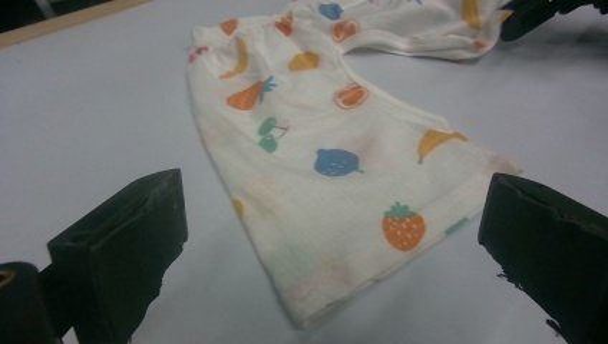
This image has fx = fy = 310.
**Question:** Report the depth value at the point at (164, 118).
1) 1161 millimetres
2) 235 millimetres
3) 682 millimetres
4) 401 millimetres
**Answer:** 2

**Question:** At what distance from the camera does the point at (333, 17) appear?
1) 315 millimetres
2) 469 millimetres
**Answer:** 1

**Question:** What's the spatial distance between the point at (584, 22) and the point at (164, 118)?
1) 203 millimetres
2) 892 millimetres
3) 97 millimetres
4) 426 millimetres
**Answer:** 4

**Question:** At what distance from the camera does the point at (584, 22) appear?
1) 539 millimetres
2) 325 millimetres
**Answer:** 2

